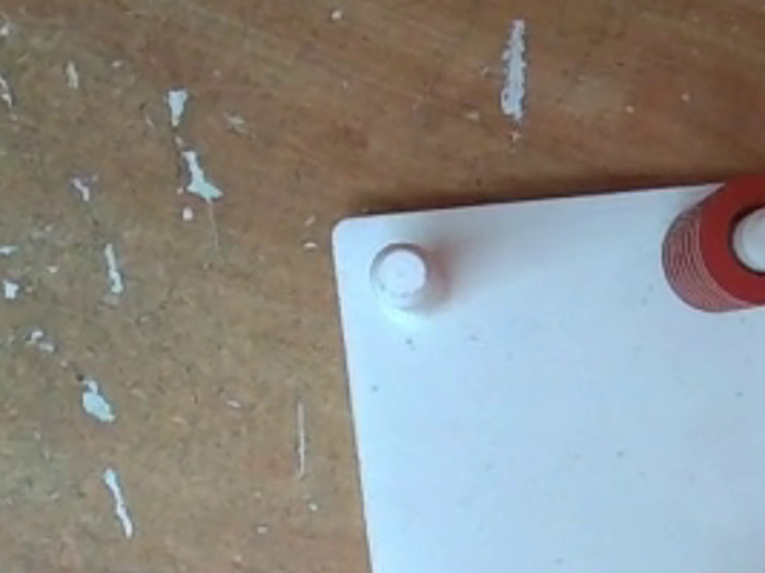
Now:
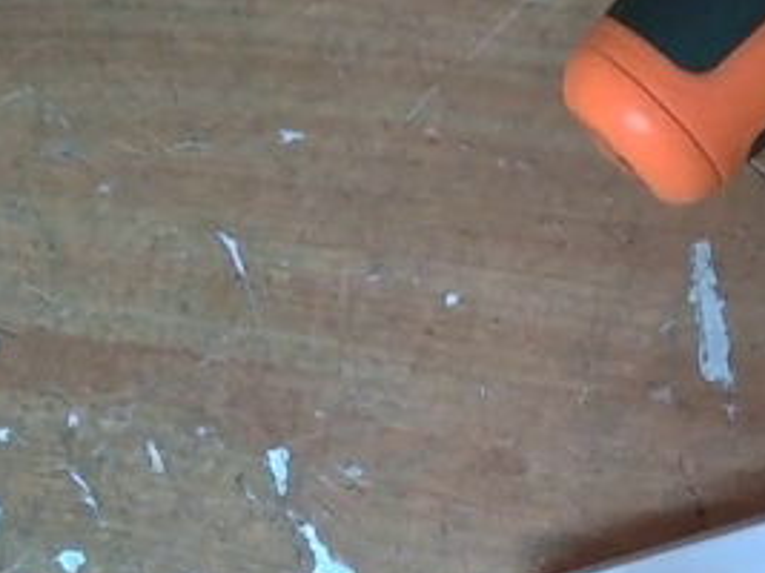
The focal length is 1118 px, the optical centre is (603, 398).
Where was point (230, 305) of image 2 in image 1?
out of view
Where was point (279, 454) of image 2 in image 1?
[179, 95]
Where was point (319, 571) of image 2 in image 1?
[193, 187]
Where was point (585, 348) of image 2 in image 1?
[426, 72]
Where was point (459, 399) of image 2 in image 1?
[328, 86]
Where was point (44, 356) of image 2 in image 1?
out of view
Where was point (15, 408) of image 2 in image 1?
out of view
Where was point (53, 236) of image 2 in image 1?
out of view
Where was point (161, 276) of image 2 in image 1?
out of view
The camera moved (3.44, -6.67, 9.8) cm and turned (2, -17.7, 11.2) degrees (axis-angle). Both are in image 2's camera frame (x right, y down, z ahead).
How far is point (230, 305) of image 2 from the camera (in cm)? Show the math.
Same point in image 1: out of view, so can't triangulate
Estimated depth: about 22.4 cm
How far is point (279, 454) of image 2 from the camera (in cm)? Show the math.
Same point in image 1: (179, 95)
Lens distortion: small
Without the rotation = (179, 95) rotated by (-2, 17.7, -11.2) degrees = (501, 205)
Parallax in y = 205 - 454 = -249 px
Pixels from centre = 205 - 398 = -193 px
Depth = (focal length * move down - pixels from centre * move ahead) / parallax = (1118 * (-6.67) - (-193) * 9.8) / (-249) = (-7457.06 - (-1891.4)) / (-249) = -5565.66 / (-249) = 22.4 cm
